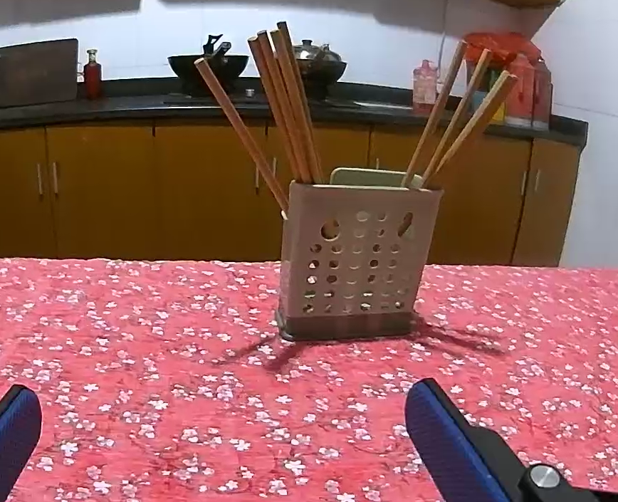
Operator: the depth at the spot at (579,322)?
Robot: approximately 0.47 m
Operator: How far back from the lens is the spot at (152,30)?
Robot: approximately 1.69 m
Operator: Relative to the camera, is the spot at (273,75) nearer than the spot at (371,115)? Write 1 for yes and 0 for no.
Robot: 1
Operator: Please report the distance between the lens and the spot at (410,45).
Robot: approximately 2.00 m
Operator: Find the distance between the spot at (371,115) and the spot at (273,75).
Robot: approximately 1.31 m
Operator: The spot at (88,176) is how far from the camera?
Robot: approximately 1.32 m
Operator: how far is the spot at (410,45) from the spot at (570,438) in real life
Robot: approximately 2.10 m
